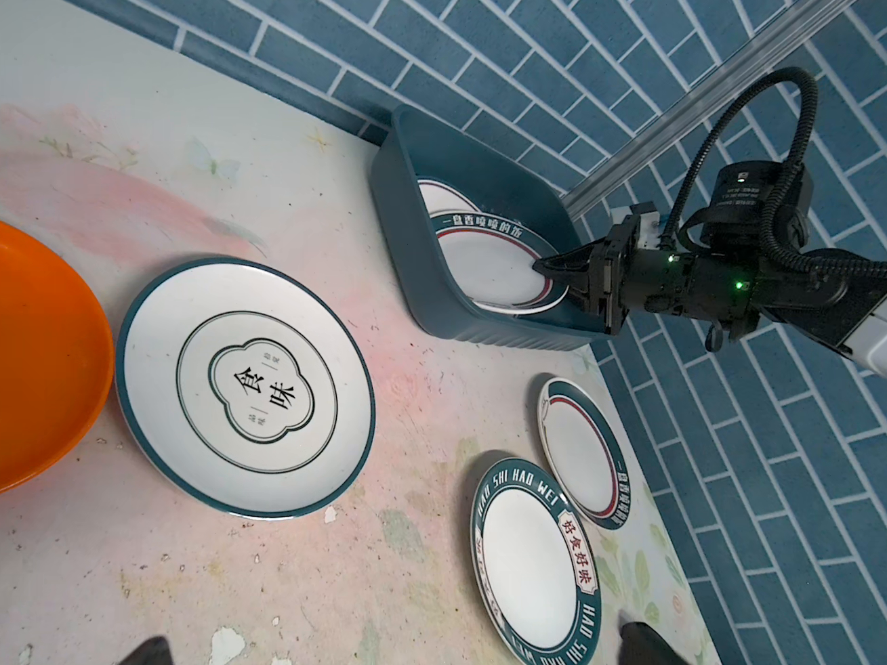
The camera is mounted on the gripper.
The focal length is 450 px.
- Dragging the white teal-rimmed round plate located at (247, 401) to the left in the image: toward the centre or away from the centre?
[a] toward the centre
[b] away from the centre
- [b] away from the centre
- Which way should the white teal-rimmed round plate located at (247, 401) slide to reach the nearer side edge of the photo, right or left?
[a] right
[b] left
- [b] left
